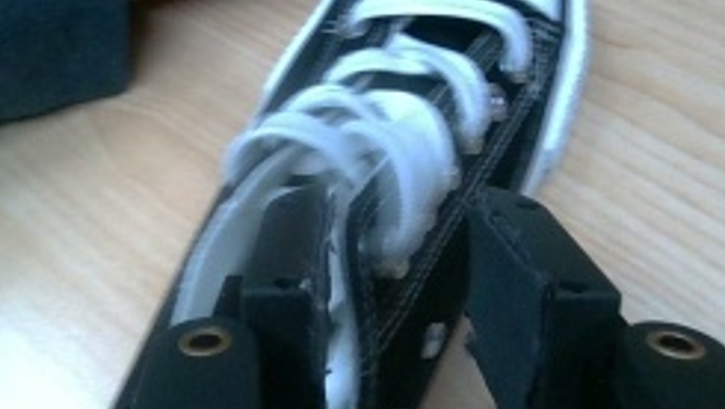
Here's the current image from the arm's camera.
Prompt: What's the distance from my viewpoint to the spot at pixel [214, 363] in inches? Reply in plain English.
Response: The scene depth at the spot at pixel [214, 363] is 2.6 inches.

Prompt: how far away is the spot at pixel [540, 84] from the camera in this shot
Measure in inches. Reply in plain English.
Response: In this image, the depth of the spot at pixel [540, 84] is roughly 7.1 inches.

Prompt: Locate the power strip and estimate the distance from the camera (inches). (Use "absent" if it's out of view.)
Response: absent

